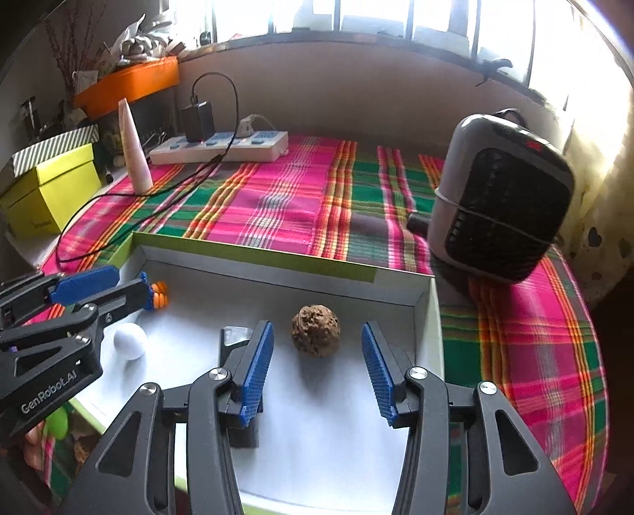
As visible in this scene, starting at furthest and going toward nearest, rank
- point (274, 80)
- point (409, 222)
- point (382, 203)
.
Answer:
point (274, 80) > point (382, 203) > point (409, 222)

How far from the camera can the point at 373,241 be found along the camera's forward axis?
0.702 feet

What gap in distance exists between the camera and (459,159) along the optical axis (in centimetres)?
13.6

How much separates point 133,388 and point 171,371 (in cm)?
3.5

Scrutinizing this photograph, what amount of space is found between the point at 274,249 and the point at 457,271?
0.162 metres

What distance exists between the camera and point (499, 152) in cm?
11.3

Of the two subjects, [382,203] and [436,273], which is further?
[382,203]

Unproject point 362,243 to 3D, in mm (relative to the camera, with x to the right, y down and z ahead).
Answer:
(42, -20, 213)

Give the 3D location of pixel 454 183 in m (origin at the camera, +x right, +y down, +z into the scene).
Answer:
(0.100, -0.059, 0.147)

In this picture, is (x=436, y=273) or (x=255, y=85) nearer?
(x=436, y=273)

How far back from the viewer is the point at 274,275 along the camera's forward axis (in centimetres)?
16.8

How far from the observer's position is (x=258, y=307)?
165mm

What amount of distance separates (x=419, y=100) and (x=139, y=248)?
1.646 feet

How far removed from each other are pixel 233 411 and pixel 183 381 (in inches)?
3.48

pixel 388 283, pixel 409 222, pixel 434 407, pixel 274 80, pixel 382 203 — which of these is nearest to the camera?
pixel 434 407

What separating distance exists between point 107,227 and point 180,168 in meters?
0.157

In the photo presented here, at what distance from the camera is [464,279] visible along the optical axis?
0.184 metres

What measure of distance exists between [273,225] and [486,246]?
0.188 meters

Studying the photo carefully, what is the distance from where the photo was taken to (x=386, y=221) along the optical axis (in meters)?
0.231

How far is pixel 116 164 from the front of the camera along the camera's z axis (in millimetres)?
369

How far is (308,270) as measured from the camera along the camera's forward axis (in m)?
0.159

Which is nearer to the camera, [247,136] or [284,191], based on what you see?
[284,191]

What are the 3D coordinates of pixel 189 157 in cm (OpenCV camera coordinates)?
(-20.5, -17.7, 33.4)
